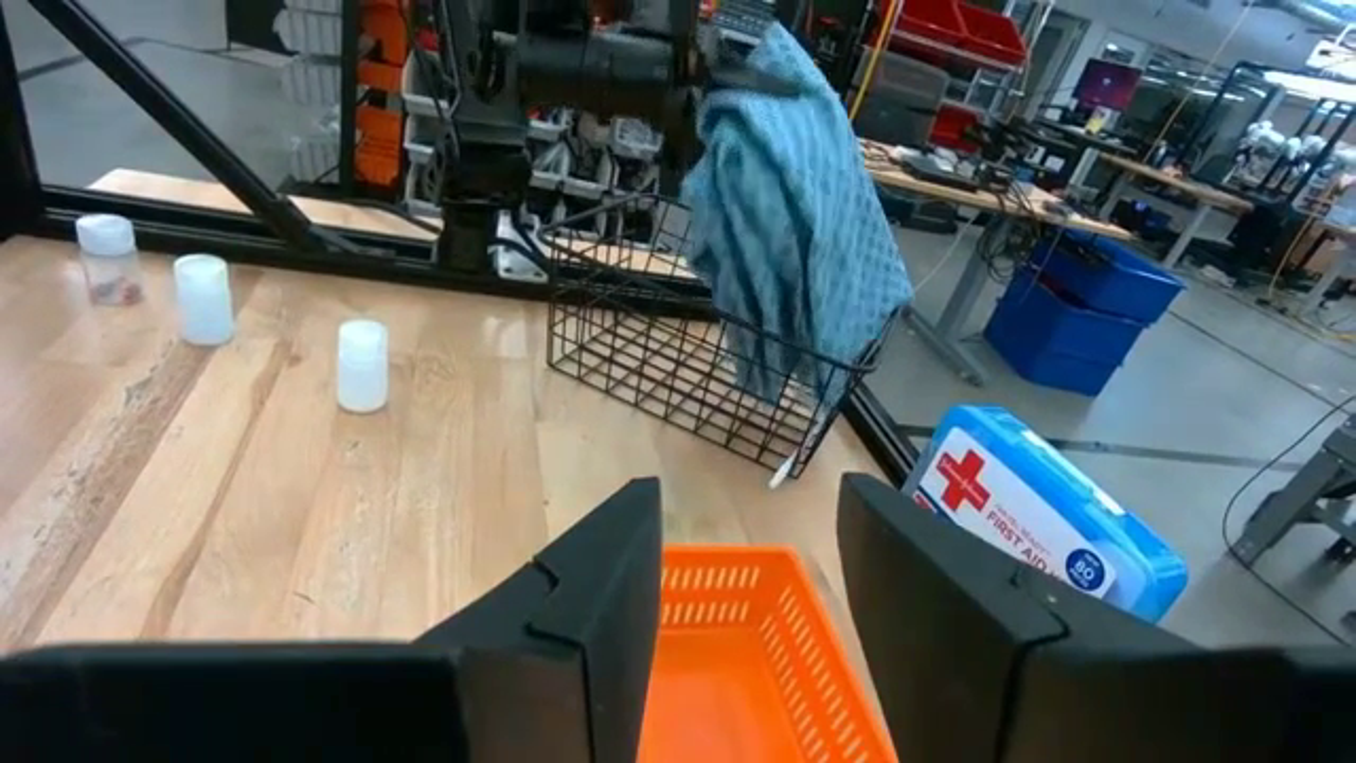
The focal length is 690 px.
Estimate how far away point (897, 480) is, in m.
0.587
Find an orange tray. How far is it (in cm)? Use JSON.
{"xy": [755, 698], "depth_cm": 37.1}
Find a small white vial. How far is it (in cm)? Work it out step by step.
Location: (361, 367)
Opposite edges: (362, 321), (362, 412)
Size in the image = 412 - 321 = 91 px
Real size ≈ 6.6 cm
Distance = focal length × real size / size in the image = 690 × 6.6 / 91 = 50.0 cm
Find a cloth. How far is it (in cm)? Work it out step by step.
Location: (793, 253)
Opposite edges: (731, 90), (844, 392)
Size in the image = √((844 - 731)² + (392 - 90)²) = 322 px
Real size ≈ 23.7 cm
Distance = focal length × real size / size in the image = 690 × 23.7 / 322 = 50.8 cm
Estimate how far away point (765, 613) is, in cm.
40.2
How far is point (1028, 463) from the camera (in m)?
0.395
